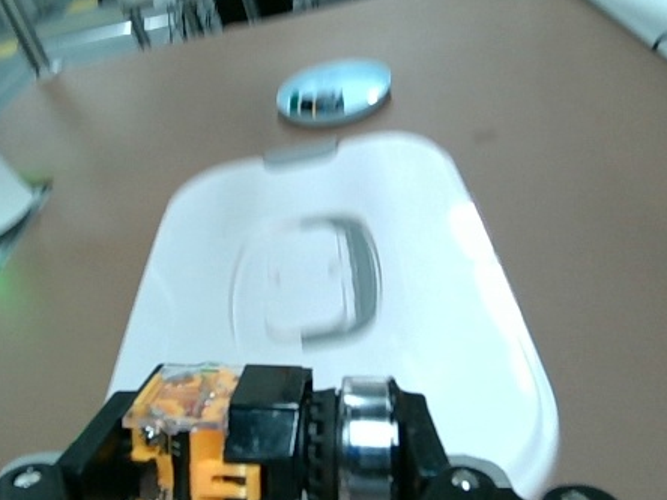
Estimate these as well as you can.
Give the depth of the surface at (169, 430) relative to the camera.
About 12.9 centimeters.
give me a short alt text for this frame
A robot gripper over a white plastic lid on a brown table, with a shiny oval object behind it.
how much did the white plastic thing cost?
Can't tell from the photo.
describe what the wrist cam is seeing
A white, rounded plastic lid or container sits on a brown tabletop, with a raised round-cornered shape in its middle. A shiny, bluish oval object lies just beyond it. Black, orange and metallic gripper parts fill the bottom of the frame.
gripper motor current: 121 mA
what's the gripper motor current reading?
121 mA
